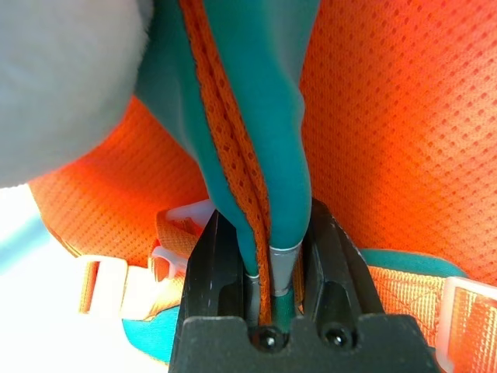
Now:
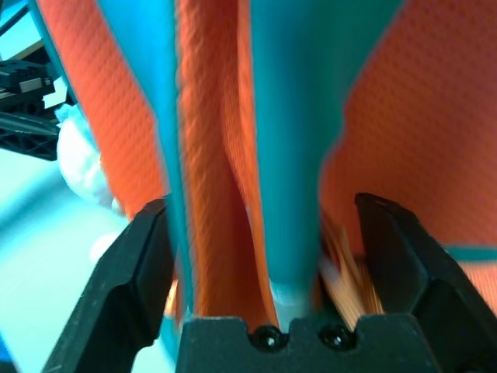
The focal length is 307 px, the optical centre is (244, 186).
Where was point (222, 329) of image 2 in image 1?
on the gripper
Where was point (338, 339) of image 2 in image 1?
on the gripper
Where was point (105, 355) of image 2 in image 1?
on the gripper
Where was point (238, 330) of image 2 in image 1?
on the gripper
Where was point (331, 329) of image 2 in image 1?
on the gripper
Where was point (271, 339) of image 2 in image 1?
on the gripper
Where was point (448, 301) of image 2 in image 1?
on the gripper
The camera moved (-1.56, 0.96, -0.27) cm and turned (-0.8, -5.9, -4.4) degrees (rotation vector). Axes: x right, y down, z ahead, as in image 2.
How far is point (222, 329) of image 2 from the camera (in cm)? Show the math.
Same point in image 1: it moves with the camera, so can't triangulate
Depth ≈ 6.0 cm
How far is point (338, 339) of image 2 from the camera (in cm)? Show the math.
Same point in image 1: it moves with the camera, so can't triangulate
Depth ≈ 6.0 cm
